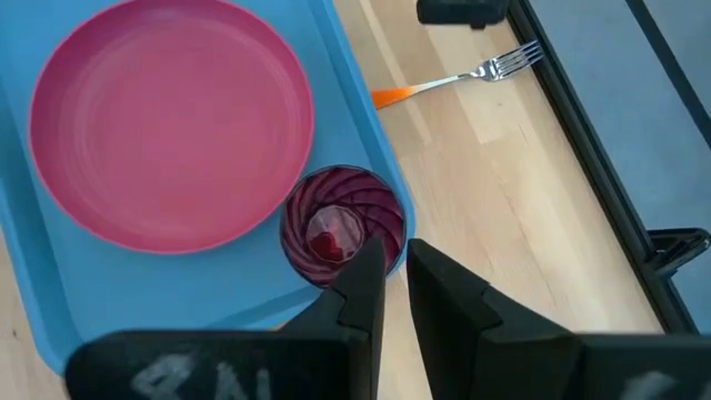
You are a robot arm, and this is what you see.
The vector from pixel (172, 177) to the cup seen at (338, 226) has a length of 17 cm.
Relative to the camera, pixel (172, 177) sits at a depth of 35 cm.
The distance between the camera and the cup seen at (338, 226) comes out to 36 cm.
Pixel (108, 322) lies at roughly 33 cm from the camera.
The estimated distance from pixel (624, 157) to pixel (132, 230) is 176 cm.
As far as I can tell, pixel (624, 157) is 147 cm from the camera.
